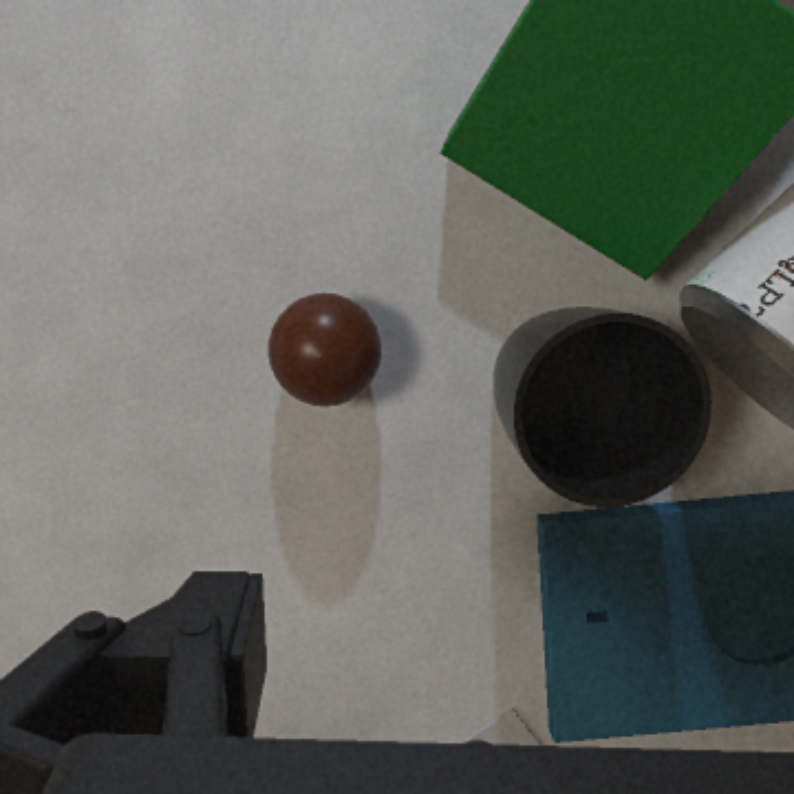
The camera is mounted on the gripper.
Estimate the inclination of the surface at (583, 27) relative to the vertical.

63°

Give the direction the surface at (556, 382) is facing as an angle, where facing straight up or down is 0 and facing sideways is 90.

0°

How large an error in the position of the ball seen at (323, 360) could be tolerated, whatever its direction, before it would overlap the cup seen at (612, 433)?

1.4 inches

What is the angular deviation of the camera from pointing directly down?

12°

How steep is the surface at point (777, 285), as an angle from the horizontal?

49°

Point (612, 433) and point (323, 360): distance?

3.9 inches

